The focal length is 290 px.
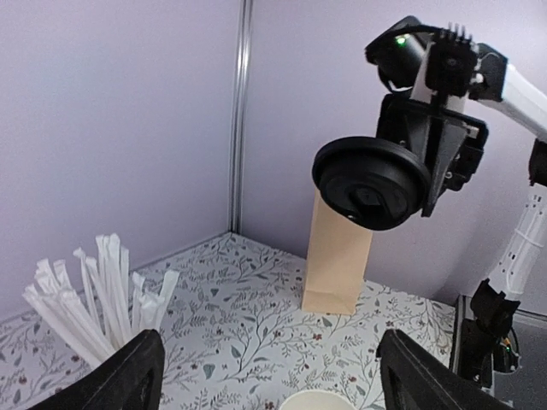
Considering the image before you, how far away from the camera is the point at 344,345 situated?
1.563 ft

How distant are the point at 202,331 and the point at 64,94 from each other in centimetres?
53.7

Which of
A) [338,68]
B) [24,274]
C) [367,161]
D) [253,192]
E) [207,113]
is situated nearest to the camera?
[367,161]

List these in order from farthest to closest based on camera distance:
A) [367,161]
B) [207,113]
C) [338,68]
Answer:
[207,113] → [338,68] → [367,161]

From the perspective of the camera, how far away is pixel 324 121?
0.753 m

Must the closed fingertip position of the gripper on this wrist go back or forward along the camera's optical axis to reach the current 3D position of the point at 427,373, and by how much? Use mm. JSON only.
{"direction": "back", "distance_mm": 32}

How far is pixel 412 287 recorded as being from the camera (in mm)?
697

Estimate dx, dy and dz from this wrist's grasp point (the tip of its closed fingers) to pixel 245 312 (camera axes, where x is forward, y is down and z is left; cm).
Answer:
(46.6, 17.4, 5.2)

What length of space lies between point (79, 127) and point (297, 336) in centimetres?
59.9

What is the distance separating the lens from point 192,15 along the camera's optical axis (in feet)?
2.156

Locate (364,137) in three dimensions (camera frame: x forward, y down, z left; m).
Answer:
(0.181, -0.041, -0.061)

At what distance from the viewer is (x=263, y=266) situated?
741mm

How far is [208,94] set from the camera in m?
0.782

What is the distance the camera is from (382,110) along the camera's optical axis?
0.232 metres

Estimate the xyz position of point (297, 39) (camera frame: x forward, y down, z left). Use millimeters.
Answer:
(742, -458, -73)

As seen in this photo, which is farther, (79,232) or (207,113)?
(207,113)

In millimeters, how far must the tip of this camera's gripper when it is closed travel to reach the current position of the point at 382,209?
138

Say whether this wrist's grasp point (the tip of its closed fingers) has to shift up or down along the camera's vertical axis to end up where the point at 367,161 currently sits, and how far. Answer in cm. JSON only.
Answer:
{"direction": "up", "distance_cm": 7.7}

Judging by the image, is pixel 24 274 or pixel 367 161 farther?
pixel 24 274

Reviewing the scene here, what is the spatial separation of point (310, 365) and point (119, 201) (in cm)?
53.6

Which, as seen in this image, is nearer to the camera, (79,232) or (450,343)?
(450,343)

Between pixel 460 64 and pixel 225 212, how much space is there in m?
0.851

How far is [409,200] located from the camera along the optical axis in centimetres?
17.8

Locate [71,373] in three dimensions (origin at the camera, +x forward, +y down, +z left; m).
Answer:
(0.331, 0.276, 0.318)

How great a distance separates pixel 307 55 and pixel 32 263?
2.776 feet

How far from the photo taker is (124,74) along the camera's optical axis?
0.554 metres

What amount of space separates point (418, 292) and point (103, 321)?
2.381ft
